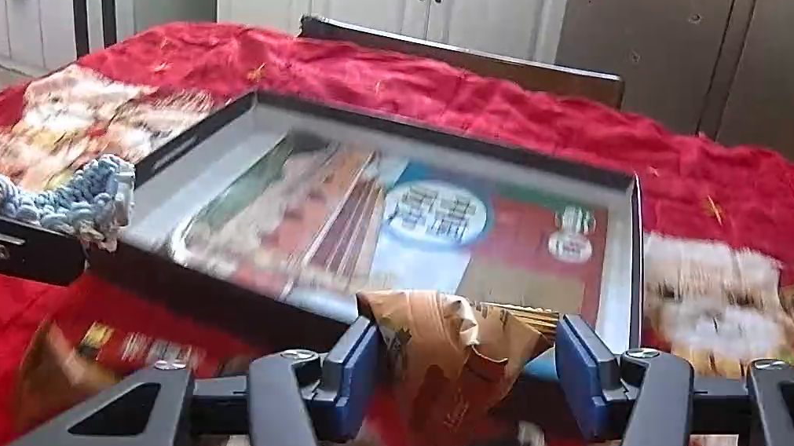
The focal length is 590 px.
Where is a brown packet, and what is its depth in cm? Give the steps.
Location: (455, 356)
Edges: (392, 383), (534, 329)
Apparent size = √((534 − 392)² + (383 − 329)²) = 152 px
True size ≈ 3.5 cm
Distance = focal length × true size ÷ apparent size = 590 × 3.5 ÷ 152 = 13.6 cm
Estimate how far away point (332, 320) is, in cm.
25.7
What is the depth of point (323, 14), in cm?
196.5
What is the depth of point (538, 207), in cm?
42.5
